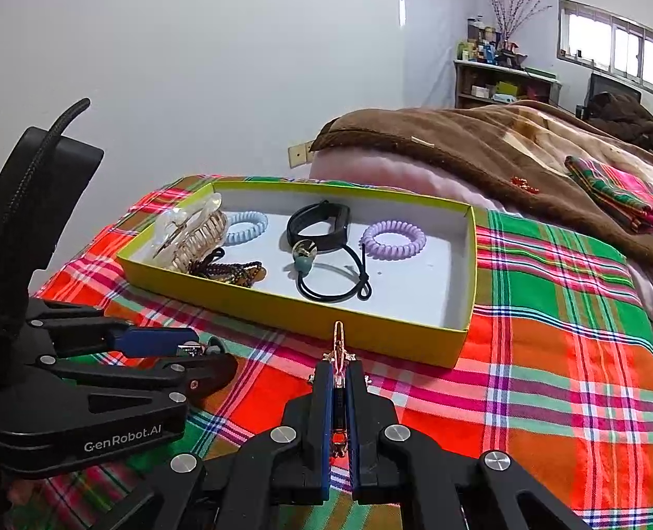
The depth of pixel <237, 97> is 970 mm.
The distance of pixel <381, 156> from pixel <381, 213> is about 240 mm.
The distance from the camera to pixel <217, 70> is 868 mm.
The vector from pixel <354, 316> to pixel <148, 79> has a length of 971 mm.
